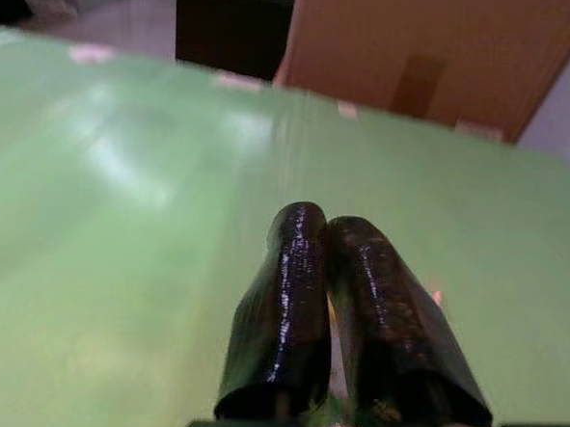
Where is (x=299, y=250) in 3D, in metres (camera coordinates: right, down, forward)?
(0.003, 0.007, 0.073)

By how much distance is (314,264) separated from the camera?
0.070m

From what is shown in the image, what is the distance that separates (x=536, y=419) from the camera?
0.549 ft

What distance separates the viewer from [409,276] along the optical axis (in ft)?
0.228

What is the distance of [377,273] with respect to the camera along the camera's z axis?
0.068 m

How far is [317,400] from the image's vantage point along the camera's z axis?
0.067 m

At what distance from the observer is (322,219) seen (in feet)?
0.305

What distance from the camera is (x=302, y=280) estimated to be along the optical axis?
0.216ft

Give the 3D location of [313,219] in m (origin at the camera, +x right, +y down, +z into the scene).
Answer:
(0.007, 0.001, 0.087)

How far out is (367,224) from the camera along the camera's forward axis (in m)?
0.085

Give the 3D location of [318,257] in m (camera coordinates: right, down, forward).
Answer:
(0.006, 0.008, 0.073)

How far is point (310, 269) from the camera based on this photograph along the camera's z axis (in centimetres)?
6.8
